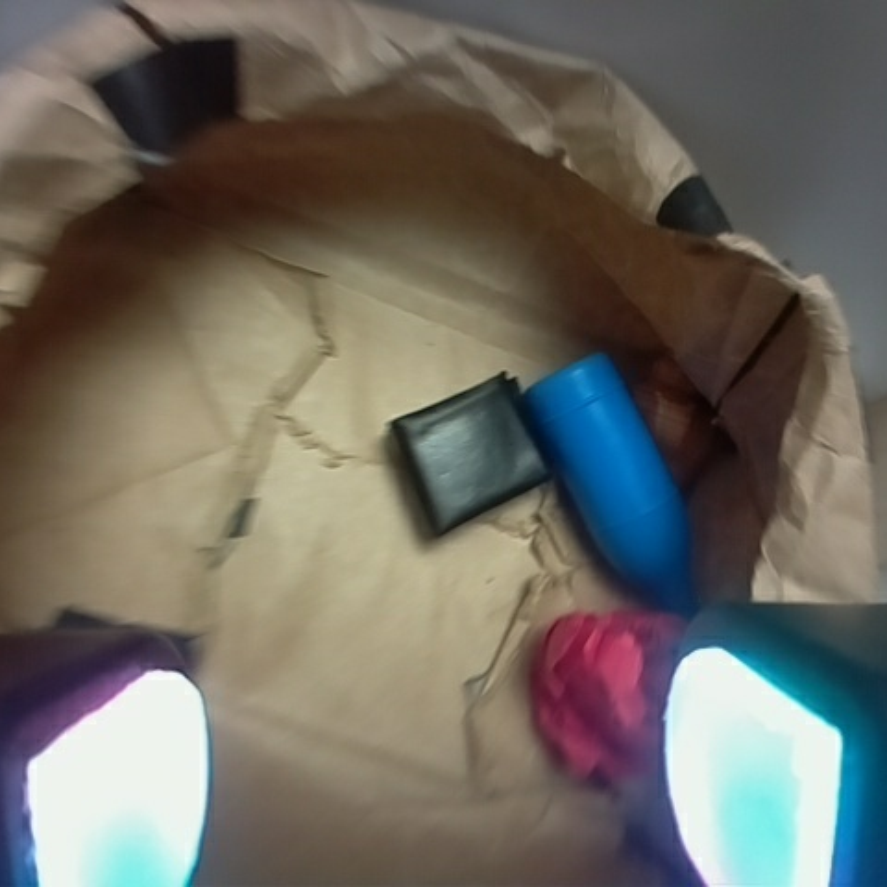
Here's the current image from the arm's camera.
depth reading for the brown paper sheet at 217,536 = 0.238 m
lens-to-blue bottle at 619,477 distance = 0.235 m
breadth of the black wallet at 468,453 = 0.055 m
sensor-to-black wallet at 468,453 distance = 0.243 m
